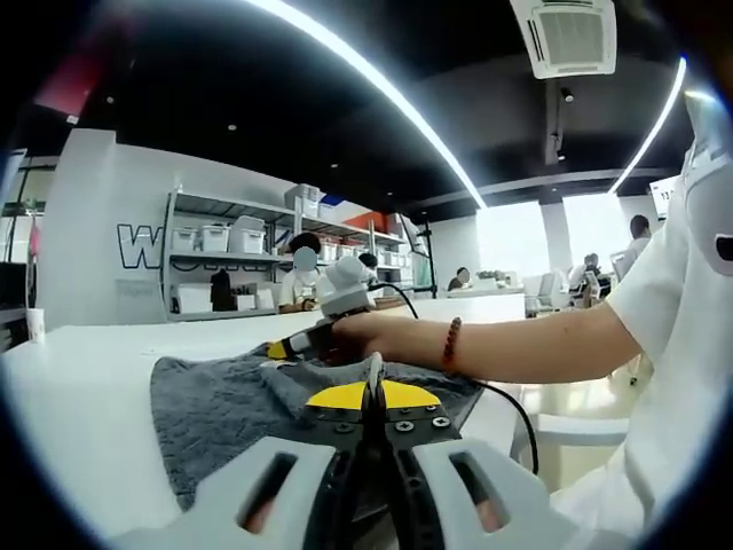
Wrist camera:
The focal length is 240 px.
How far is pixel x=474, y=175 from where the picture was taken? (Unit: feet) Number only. 13.7
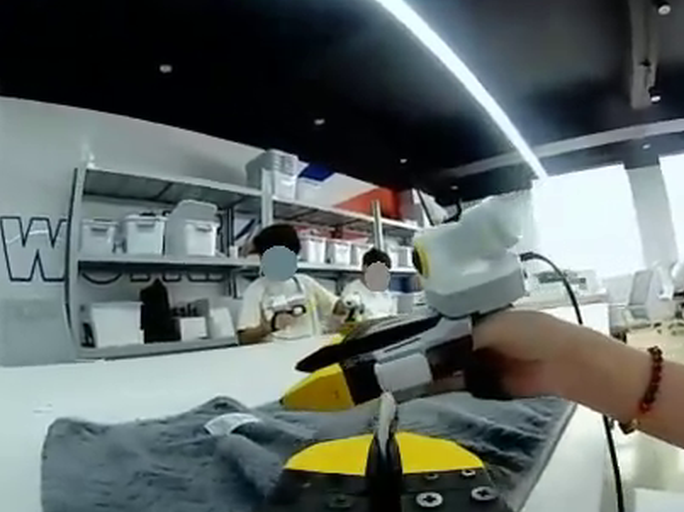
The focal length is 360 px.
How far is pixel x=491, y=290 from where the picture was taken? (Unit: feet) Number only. 0.7
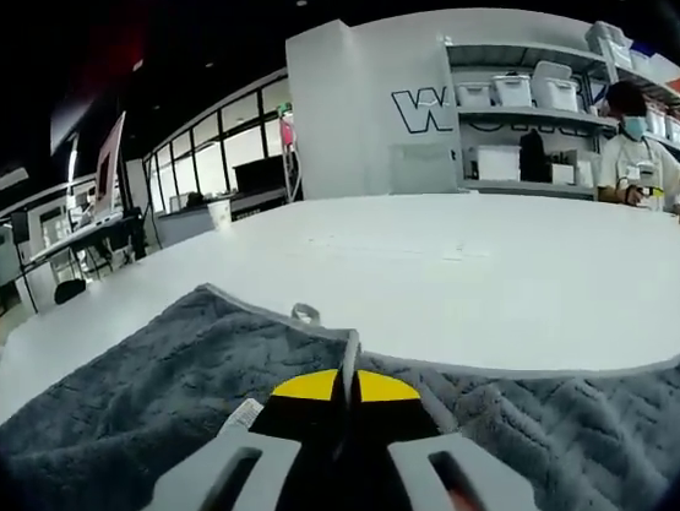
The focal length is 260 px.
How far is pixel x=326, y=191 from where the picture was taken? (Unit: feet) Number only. 8.6
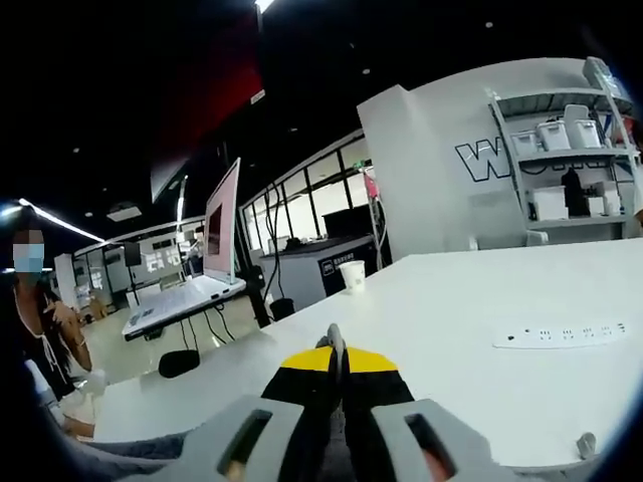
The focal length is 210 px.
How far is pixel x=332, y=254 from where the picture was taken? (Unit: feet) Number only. 7.3
